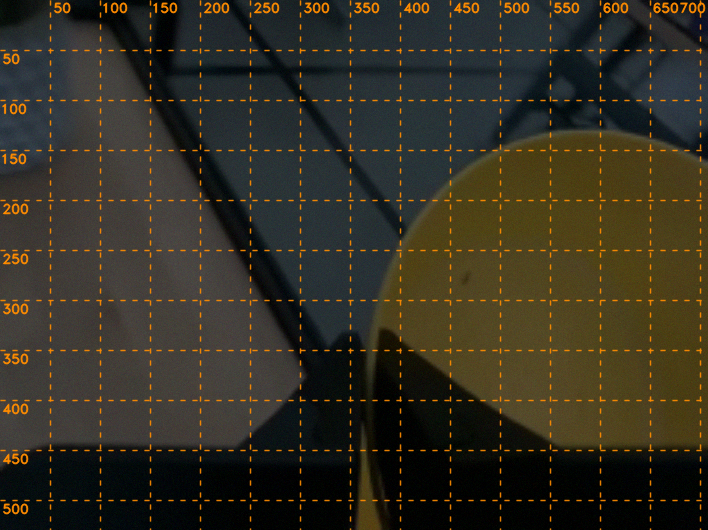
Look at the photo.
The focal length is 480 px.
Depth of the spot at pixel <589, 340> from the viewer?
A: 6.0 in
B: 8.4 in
A
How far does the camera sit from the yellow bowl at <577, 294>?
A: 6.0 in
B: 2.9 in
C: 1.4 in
A
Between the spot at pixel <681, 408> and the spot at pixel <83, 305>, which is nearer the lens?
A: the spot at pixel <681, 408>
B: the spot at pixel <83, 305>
A
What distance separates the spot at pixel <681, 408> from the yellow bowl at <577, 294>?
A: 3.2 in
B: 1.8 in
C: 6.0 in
B
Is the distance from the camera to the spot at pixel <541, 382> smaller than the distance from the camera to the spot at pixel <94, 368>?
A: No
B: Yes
B
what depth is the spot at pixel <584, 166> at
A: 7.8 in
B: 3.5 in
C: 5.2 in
C
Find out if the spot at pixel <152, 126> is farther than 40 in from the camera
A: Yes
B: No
B
